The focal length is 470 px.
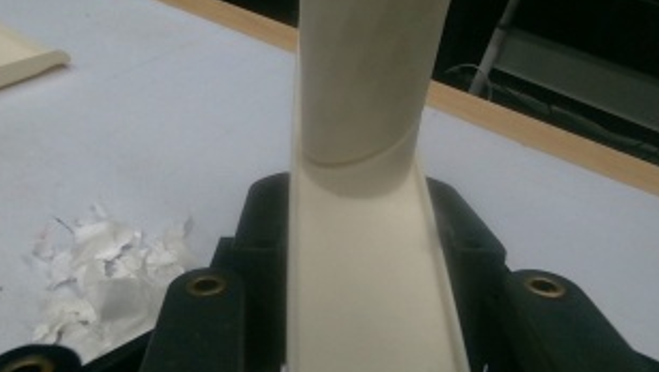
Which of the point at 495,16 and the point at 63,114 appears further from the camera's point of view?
the point at 495,16

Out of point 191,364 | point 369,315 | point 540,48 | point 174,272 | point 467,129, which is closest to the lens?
point 191,364

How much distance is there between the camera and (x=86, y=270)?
23.2 centimetres

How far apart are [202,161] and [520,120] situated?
328 mm

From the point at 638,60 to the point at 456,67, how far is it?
1.751 ft

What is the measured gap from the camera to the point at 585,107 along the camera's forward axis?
5.088 feet

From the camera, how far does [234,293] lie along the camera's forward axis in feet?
0.224

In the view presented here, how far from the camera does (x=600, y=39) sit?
142.6 centimetres

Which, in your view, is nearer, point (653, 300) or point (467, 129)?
point (653, 300)

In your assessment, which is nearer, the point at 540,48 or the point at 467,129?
the point at 467,129

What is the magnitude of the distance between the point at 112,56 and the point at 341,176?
1.266 ft

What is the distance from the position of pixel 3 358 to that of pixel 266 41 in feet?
1.602

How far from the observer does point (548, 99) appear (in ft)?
5.287

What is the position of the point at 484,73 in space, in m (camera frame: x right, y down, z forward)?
(0.525, -0.381, 1.612)

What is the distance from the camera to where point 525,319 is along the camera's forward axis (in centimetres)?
6.5

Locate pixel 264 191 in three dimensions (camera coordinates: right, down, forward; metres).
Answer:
(-0.014, 0.001, 0.099)

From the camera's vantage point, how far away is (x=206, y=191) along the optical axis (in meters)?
0.298

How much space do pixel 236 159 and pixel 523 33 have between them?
144.9cm

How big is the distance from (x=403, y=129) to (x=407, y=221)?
18mm

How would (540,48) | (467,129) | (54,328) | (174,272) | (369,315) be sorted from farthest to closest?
(540,48) → (467,129) → (174,272) → (54,328) → (369,315)

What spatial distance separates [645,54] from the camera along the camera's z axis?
1390mm

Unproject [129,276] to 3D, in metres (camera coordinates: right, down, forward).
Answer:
(-0.104, 0.047, 0.236)

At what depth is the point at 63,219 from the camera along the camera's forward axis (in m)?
0.260
